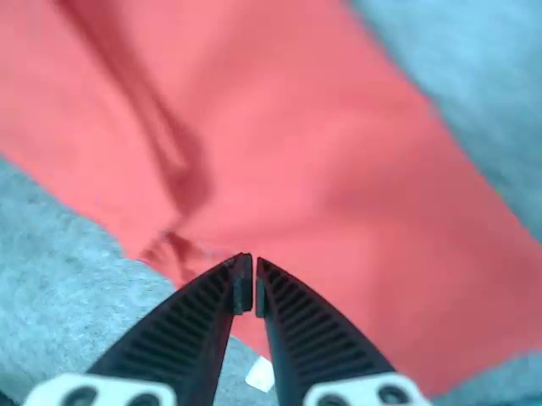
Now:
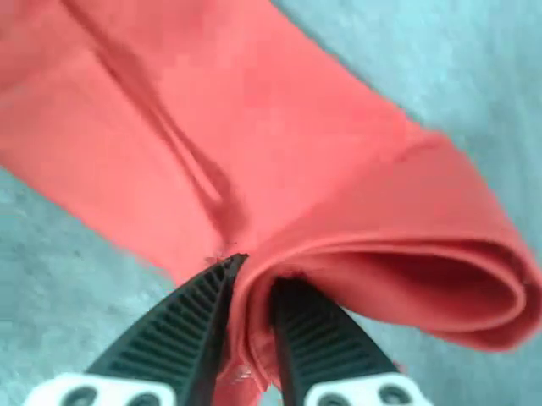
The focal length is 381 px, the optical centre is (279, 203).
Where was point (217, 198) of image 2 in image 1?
[180, 164]
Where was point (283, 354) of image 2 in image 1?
on the gripper
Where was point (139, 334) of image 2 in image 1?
on the gripper
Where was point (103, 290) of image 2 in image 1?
[61, 240]
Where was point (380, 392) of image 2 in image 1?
on the gripper
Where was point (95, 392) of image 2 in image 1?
on the gripper
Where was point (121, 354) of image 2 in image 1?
on the gripper
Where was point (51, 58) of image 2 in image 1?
out of view
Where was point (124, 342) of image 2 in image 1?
on the gripper
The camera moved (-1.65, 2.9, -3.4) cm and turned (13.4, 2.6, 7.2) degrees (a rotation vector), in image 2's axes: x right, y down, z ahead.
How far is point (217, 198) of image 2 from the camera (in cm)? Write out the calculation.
Match in image 1: (180, 164)
Lens distortion: small
Corrected for the turn = (180, 164) rotated by (-13.4, -2.6, -7.2) degrees = (162, 268)
Disparity in y = 268 − 198 = 70 px
Pixels from centre = 268 − 203 = 65 px
Depth = (focal length × move down − pixels from centre × move ahead) / disparity = (381 × 2.9 − 65 × (-3.4)) / 70 = (1104.9 − (-221)) / 70 = 1325.9 / 70 = 18.9 cm
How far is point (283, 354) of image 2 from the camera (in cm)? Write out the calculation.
Match in image 1: it moves with the camera, so can't triangulate
Estimated depth ≈ 9.2 cm
